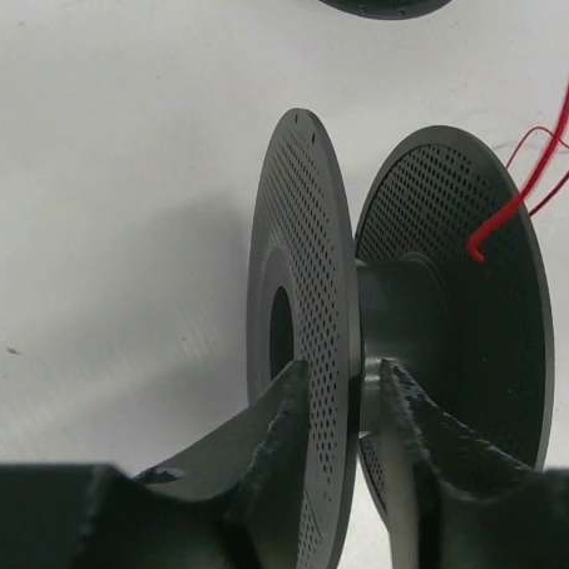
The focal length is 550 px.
the perforated flange seen at <301, 270> left/right of gripper ... left
forward gap from the fingertips along the gripper's pointing direction to the perforated flange seen at <301, 270> ... 1.8 in
